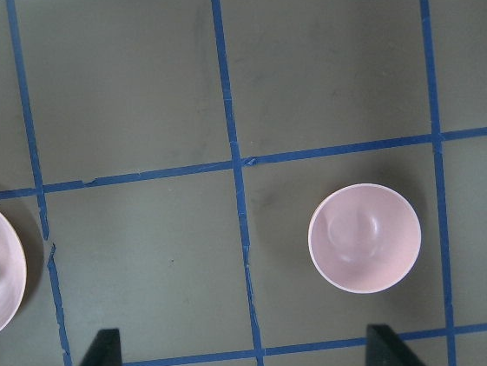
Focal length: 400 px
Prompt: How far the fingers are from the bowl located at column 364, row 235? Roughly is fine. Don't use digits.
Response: Thirty-six centimetres

